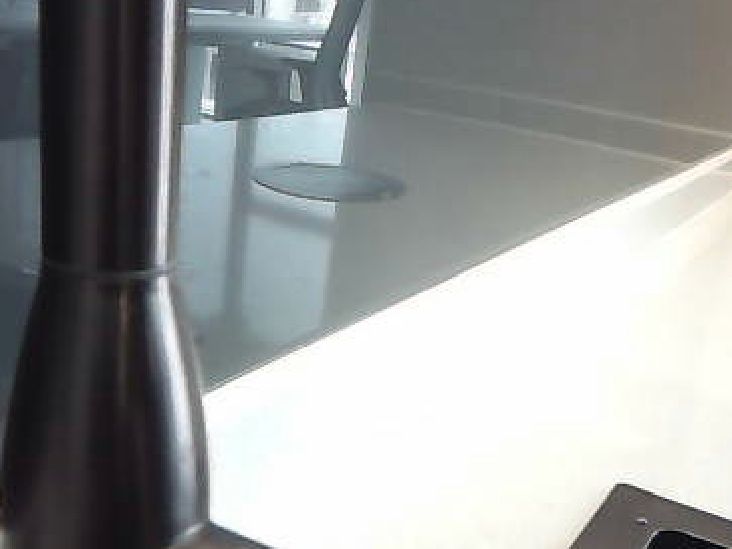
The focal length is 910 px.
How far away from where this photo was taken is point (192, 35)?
11.52 inches

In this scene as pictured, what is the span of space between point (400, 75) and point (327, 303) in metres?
0.106

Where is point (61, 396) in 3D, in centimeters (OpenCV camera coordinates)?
(-5.4, 2.2, 16.4)

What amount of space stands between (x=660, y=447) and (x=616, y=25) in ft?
1.109

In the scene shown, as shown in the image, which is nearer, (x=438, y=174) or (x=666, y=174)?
(x=438, y=174)

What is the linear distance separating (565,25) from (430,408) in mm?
265

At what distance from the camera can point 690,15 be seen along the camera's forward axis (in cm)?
82.0

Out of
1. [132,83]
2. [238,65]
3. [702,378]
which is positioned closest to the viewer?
[132,83]

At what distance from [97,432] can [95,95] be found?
59mm

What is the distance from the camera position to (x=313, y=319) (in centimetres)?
39.1

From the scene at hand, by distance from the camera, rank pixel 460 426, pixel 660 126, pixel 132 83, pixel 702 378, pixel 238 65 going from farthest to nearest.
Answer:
pixel 660 126
pixel 702 378
pixel 460 426
pixel 238 65
pixel 132 83

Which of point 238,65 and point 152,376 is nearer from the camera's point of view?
point 152,376

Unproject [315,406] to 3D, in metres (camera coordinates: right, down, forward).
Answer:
(-0.021, 0.055, 0.381)

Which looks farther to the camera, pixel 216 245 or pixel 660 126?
pixel 660 126

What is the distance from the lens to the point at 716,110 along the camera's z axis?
1.010m

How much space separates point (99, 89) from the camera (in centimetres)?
15.3

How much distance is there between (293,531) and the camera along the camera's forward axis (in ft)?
1.121

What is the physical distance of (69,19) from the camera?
15.1 cm

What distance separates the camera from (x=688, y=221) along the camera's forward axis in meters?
0.956

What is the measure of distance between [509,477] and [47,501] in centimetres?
26.3

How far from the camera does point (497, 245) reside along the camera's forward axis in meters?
0.557

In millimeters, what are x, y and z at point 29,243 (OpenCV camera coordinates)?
(-92, -8, 253)

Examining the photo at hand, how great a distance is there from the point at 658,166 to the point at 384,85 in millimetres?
530
